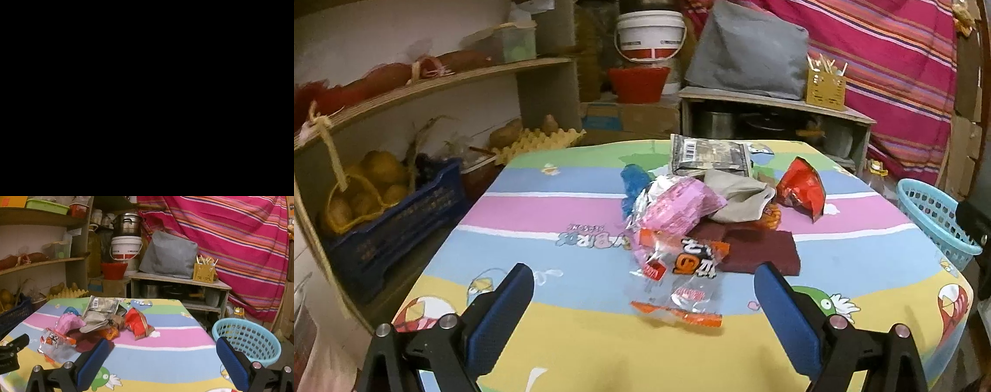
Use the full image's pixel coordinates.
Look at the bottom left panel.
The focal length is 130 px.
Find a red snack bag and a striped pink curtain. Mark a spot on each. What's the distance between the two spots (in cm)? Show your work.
Red snack bag: at (137, 322), depth ≈ 35.8 cm
Striped pink curtain: at (214, 213), depth ≈ 101.9 cm
Offset in the image plane ≈ 110.1 cm
Depth offset = 101.9 − 35.8 = 66.1 cm
Total distance = √(offset in the image plane² + depth offset²) = √(110.1² + 66.1²) = 128.4 cm
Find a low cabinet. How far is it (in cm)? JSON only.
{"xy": [178, 287], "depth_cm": 107.3}
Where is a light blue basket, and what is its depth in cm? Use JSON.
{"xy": [246, 340], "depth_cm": 42.9}
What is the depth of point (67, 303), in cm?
51.9
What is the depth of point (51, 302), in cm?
50.0
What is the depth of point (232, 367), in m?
0.07
